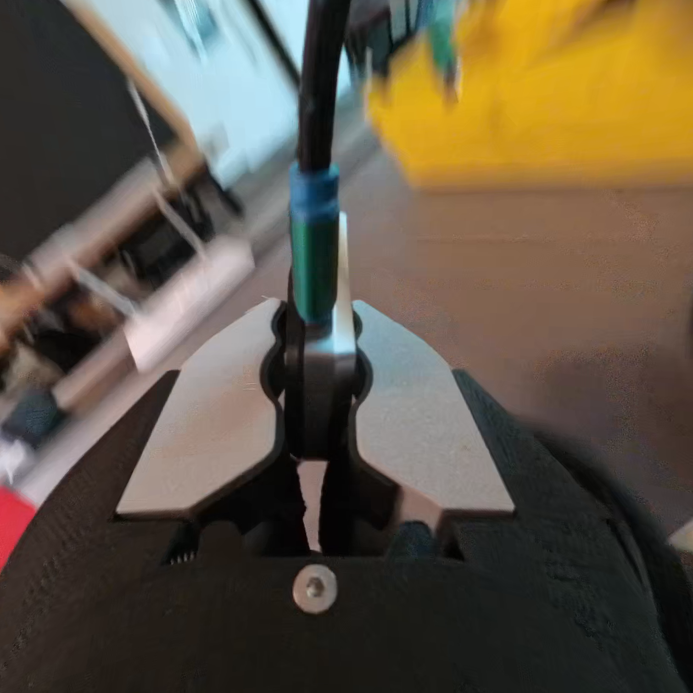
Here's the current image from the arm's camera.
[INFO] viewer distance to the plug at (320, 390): 0.092 meters.
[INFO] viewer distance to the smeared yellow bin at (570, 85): 0.231 meters.
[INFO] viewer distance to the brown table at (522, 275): 0.267 meters.
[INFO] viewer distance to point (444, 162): 0.347 meters.
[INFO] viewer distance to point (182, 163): 0.461 meters.
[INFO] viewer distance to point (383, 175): 0.506 meters.
